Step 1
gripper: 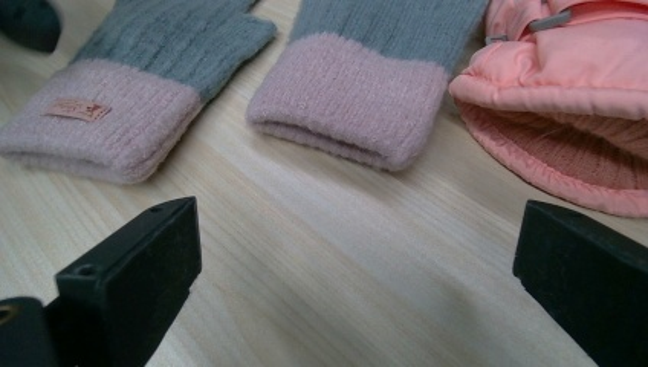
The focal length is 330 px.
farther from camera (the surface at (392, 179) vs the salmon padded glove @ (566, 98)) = The surface at (392, 179)
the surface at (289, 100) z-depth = 13.8cm
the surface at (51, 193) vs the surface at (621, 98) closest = The surface at (621, 98)
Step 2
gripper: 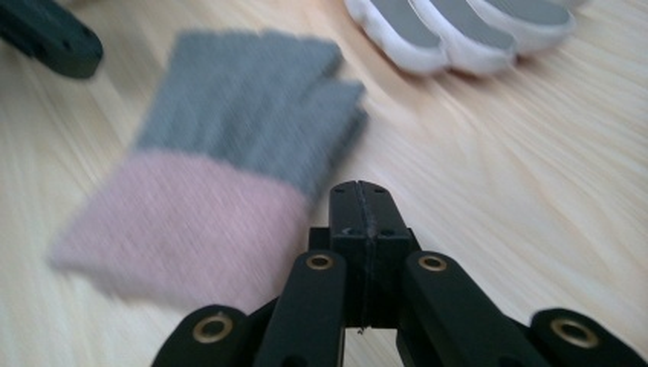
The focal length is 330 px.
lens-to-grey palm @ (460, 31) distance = 16.6cm
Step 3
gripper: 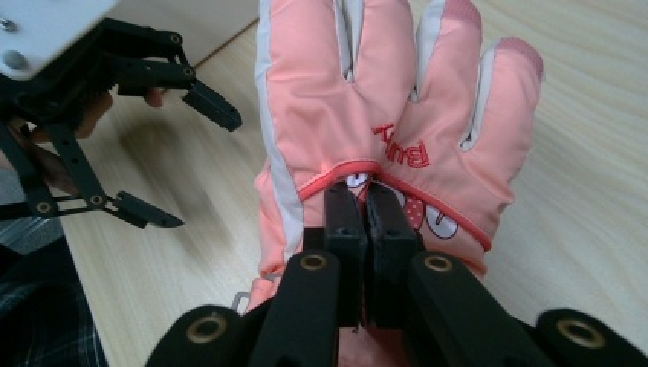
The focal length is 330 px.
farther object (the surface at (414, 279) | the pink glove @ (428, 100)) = The pink glove @ (428, 100)
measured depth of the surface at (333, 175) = 9.9cm
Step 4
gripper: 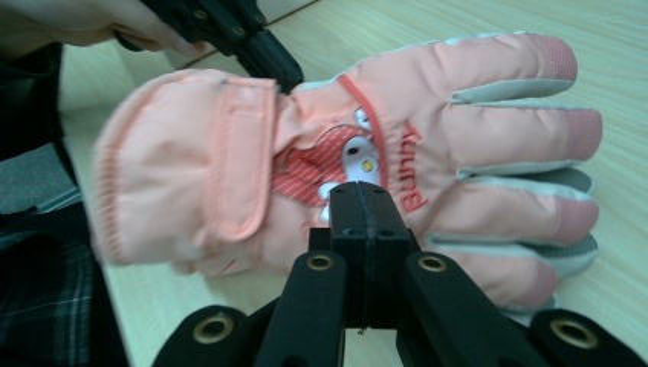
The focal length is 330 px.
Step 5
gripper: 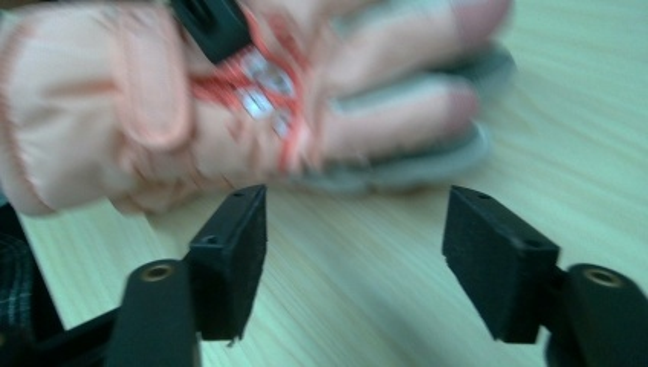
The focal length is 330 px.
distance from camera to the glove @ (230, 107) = 14.9cm
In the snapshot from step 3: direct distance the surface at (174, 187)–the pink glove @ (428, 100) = 21.1cm
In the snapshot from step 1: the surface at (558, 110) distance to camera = 10.4cm
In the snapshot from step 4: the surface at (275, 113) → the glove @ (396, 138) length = 5.1cm
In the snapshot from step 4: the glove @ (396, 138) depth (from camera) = 13.1cm
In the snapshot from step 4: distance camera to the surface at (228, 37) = 19.8cm
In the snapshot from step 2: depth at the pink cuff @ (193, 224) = 13.8cm
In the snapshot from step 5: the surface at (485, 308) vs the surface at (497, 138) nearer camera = The surface at (485, 308)
